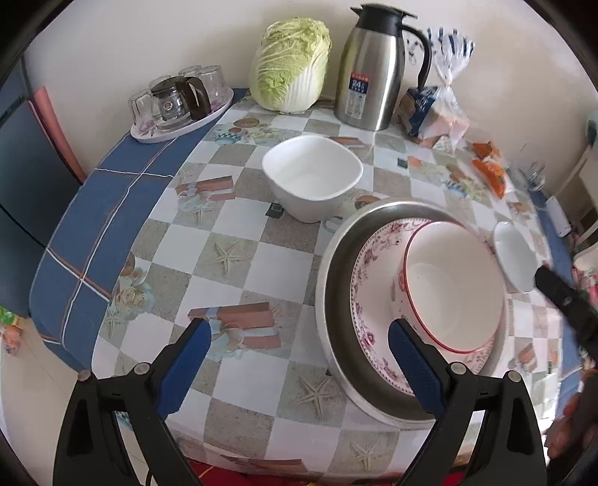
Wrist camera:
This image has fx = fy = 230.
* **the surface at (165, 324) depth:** 21.9 cm.
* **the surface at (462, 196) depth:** 32.7 cm.
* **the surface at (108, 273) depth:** 24.1 cm.
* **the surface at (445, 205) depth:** 31.2 cm.
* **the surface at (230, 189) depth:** 30.7 cm.
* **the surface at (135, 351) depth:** 20.0 cm.
